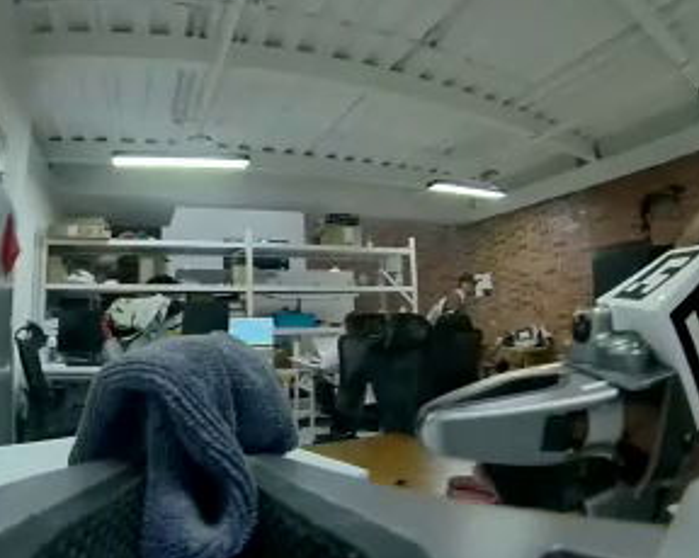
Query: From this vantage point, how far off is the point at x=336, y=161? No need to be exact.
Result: 422 cm
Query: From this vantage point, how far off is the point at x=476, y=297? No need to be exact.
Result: 562 cm
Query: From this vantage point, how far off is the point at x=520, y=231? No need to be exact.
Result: 513 cm
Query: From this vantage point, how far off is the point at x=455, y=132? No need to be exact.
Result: 381 cm
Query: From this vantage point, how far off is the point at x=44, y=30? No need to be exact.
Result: 142 cm
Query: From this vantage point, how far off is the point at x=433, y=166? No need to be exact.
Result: 469 cm
